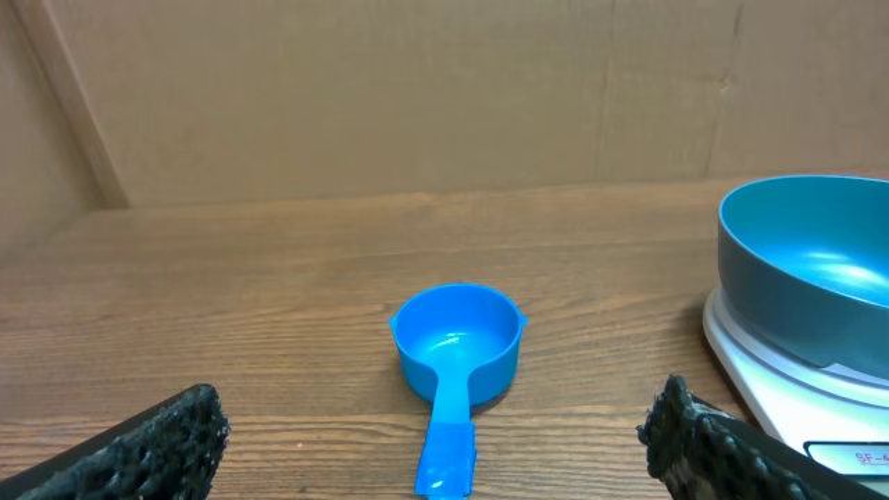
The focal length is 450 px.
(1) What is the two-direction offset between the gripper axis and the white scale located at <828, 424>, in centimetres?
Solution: 20.9 cm right; 12.0 cm down
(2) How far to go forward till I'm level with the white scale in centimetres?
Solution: 10.7 cm
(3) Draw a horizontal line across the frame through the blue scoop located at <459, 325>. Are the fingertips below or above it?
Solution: below
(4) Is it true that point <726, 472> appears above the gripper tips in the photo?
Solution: no
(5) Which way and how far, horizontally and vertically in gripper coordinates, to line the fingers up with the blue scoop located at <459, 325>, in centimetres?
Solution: 1.0 cm right; 13.1 cm down
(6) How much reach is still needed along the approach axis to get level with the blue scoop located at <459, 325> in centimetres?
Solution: 21.5 cm
